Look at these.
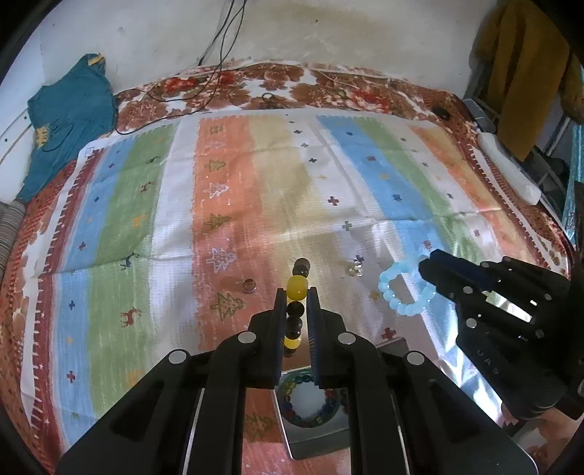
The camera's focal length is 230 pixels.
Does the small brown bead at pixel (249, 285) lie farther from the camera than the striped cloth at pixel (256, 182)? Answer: Nope.
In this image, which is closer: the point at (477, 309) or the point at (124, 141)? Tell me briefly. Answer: Going with the point at (477, 309).
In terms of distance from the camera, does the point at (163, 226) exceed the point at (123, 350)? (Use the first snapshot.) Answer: Yep.
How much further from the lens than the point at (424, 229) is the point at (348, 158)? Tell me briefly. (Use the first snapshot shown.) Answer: The point at (348, 158) sits 8.7 cm further back.
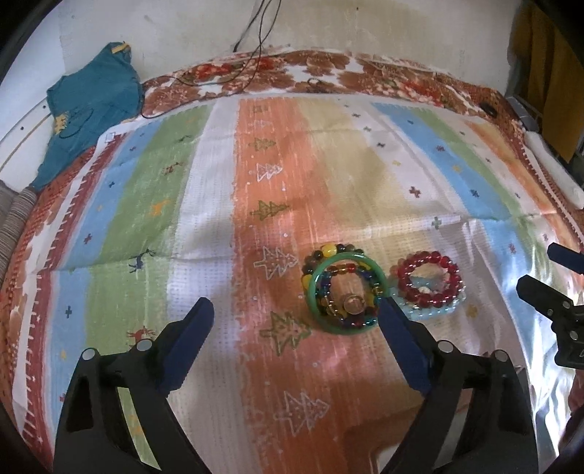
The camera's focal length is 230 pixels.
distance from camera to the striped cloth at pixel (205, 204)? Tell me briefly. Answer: The striped cloth at pixel (205, 204) sits about 24.5 cm away.
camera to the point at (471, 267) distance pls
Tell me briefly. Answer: Depth: 20.1 cm.
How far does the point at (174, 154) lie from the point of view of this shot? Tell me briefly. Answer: I'd say 30.7 cm.
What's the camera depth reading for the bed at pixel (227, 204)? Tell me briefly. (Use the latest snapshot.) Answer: I'd say 24.6 cm.
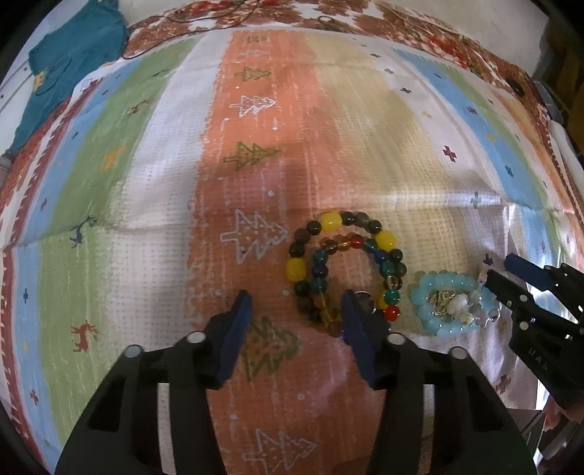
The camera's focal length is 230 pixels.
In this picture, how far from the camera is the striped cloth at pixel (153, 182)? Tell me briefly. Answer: Maybe 14.2 cm.
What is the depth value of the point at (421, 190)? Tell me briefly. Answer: Its depth is about 15.2 cm.
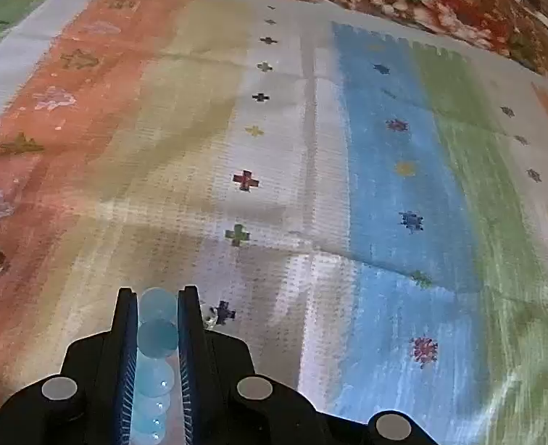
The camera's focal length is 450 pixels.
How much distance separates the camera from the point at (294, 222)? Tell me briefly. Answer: Its depth is about 32.8 cm.
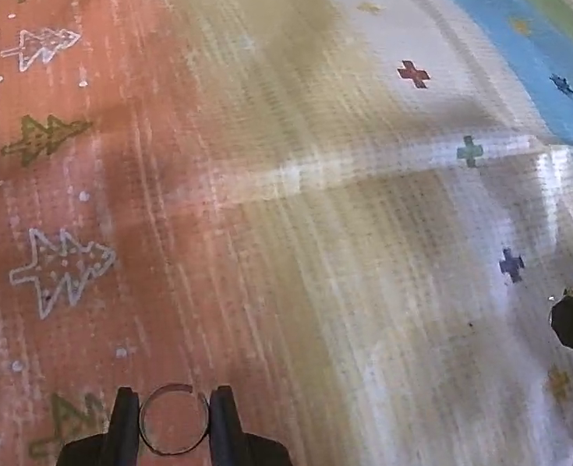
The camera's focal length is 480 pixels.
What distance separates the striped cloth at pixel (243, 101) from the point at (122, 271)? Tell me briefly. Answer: I'd say 9.8 cm.
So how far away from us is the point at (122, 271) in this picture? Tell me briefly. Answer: The point at (122, 271) sits about 16.8 cm away.
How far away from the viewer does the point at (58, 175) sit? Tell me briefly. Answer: It's about 18.1 cm away.
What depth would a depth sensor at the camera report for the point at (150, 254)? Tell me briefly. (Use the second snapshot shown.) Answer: About 19.9 cm.
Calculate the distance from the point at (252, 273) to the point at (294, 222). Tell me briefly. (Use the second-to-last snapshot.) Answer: My estimate is 5.5 cm.
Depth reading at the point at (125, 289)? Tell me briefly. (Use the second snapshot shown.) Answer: It's about 17.7 cm away.
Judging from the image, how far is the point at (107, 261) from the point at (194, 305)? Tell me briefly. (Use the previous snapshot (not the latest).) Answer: It comes to 19.1 cm.
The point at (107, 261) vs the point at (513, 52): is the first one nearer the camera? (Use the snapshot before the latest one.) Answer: Yep.
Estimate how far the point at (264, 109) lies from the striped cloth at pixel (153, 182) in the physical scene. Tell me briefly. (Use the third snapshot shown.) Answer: ~11.4 cm
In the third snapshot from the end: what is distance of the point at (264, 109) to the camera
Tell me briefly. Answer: About 17.8 cm.
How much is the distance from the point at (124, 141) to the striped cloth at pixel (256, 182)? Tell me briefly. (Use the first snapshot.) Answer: The distance is about 42.2 cm.
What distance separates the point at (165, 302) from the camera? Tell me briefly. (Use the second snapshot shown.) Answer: The camera is 17.5 cm from the point at (165, 302).
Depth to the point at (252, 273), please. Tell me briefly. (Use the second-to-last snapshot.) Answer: I'd say 29.5 cm.
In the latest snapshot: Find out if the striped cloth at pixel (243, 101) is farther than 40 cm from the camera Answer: Nope.
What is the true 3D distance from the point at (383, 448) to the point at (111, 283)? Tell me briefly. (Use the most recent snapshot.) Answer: Roughly 11.6 cm.
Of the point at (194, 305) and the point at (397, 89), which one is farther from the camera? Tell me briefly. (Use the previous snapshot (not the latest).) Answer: The point at (397, 89) is the more distant one.
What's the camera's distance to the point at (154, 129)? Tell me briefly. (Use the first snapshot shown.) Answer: The depth is 45.0 cm.
